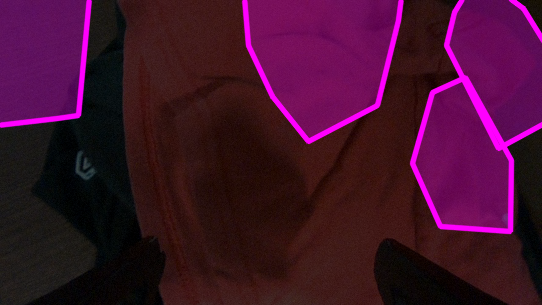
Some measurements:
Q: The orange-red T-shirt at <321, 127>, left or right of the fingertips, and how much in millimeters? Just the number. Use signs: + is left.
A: -27
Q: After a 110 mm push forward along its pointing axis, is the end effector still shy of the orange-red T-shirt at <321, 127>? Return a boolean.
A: False
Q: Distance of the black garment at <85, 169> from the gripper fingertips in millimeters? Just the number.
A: 100
